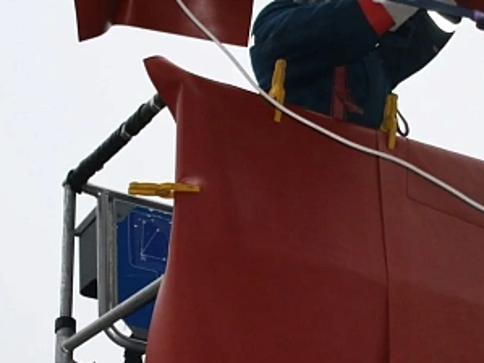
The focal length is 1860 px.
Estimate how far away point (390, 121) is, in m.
8.031
